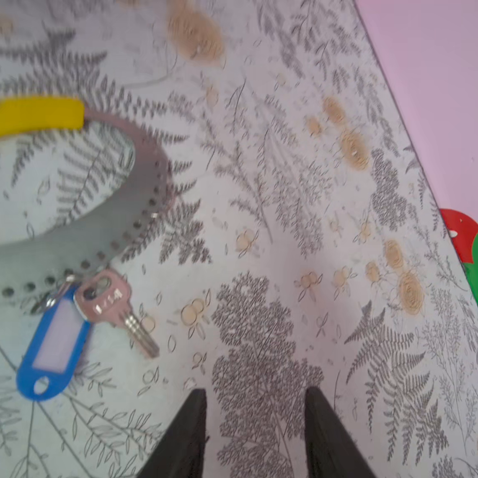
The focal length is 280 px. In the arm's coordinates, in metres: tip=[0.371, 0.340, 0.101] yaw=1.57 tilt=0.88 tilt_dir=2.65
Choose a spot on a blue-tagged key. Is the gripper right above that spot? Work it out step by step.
Blue-tagged key: at (60, 336)
Going straight down, the gripper lands at: (179, 375)
Error right in the picture ≈ -0.061 m
Error up in the picture ≈ 0.021 m
Picture right, in the arm's axes = (cos(yaw), sin(yaw)) = (cos(1.57), sin(1.57)) = (0.001, 1.000)
Picture up, in the arm's axes = (-sin(yaw), cos(yaw)) = (-1.000, 0.001)
Move = error right * picture right + error up * picture up = -0.061 * (0.001, 1.000) + 0.021 * (-1.000, 0.001) = (-0.021, -0.061) m
Goal = tip + move = (0.371, 0.340) + (-0.021, -0.061) = (0.350, 0.279) m
Distance to move = sqrt((-0.021)^2 + (-0.061)^2) = 0.065 m
Lined up (within 0.02 m)? 0.065 >= 0.02, so no
